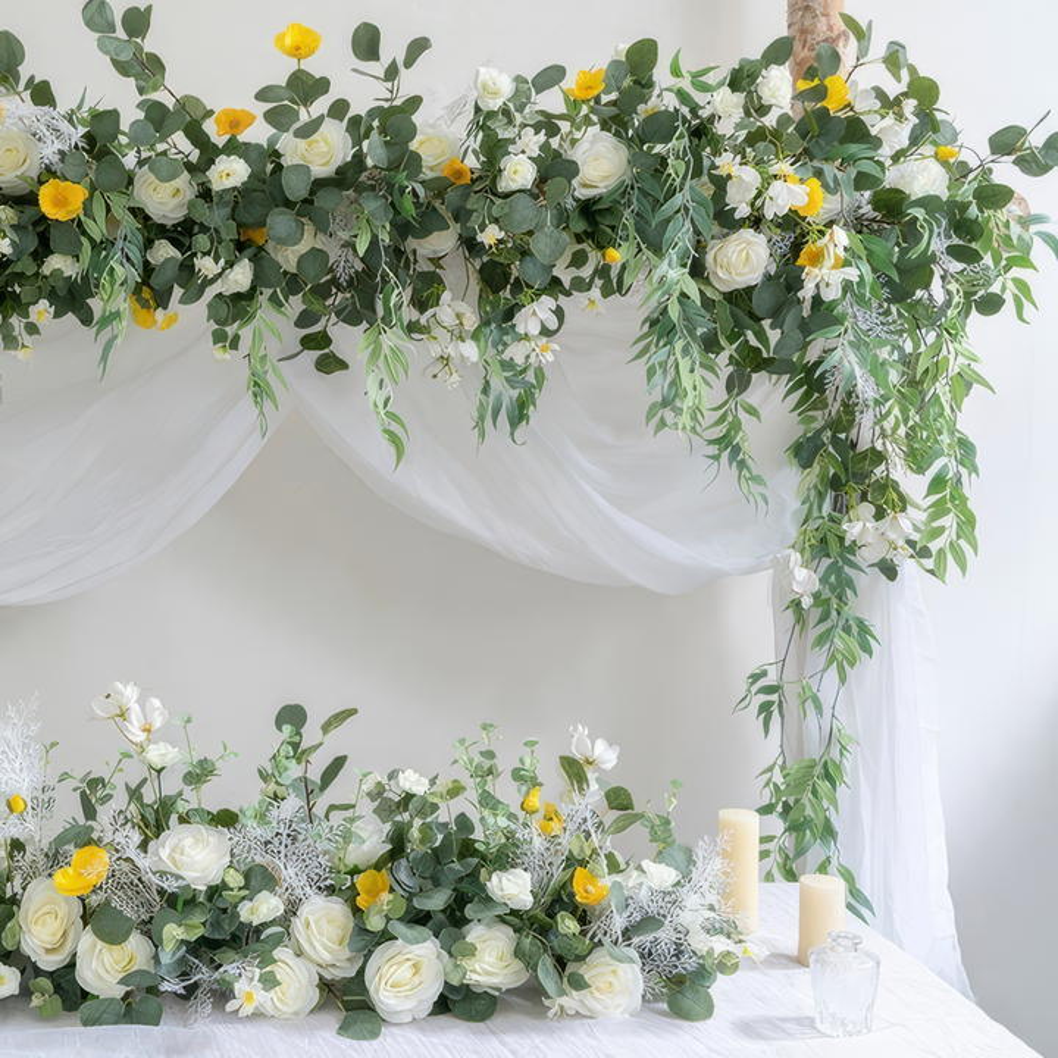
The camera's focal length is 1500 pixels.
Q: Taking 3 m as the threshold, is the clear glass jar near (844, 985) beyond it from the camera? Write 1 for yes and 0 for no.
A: 0
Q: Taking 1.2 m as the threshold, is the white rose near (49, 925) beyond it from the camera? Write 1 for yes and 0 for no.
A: 1
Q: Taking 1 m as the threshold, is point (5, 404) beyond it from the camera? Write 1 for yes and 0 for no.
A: 1
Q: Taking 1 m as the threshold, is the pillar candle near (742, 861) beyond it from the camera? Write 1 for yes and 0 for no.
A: 1
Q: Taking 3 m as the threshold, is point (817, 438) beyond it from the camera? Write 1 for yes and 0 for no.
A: 0
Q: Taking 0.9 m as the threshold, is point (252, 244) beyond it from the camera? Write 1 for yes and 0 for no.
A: 1
